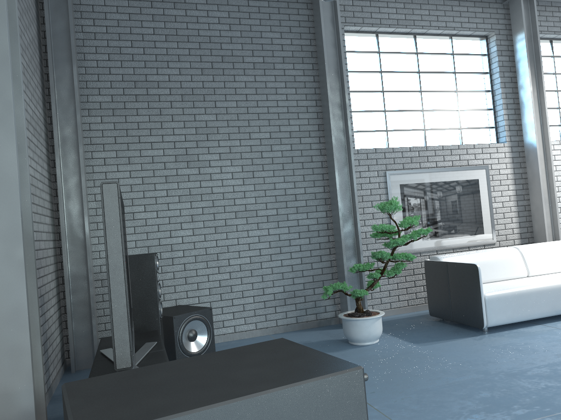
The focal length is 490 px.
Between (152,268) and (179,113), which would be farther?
(179,113)

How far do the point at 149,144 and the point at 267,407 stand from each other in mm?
4933

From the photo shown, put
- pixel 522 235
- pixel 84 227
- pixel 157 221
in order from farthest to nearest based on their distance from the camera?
pixel 522 235, pixel 157 221, pixel 84 227

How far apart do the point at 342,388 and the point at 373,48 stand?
6.21 meters

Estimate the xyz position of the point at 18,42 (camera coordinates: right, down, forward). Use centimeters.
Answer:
(-112, -72, 209)

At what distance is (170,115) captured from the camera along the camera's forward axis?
16.9 ft

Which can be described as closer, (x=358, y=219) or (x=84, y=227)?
(x=84, y=227)

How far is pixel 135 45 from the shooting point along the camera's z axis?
5074mm

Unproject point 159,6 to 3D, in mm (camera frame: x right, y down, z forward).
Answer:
(-1286, -2172, 5171)

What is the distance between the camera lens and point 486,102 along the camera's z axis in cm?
658

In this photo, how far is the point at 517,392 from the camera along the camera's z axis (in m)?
3.06

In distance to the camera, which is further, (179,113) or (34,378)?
(179,113)

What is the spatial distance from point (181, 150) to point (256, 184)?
0.89 m

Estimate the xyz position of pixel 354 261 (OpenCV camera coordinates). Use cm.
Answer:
(83, 58, 543)

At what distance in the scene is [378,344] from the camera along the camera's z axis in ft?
14.8

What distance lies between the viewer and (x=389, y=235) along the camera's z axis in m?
4.54

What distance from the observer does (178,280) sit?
506 centimetres

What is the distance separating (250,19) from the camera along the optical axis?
17.9 ft

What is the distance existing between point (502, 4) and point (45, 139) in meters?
5.90

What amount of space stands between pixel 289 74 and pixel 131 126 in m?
1.86

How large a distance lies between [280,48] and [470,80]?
108 inches

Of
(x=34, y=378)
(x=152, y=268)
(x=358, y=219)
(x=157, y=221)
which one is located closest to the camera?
(x=34, y=378)

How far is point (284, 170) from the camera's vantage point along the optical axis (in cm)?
548
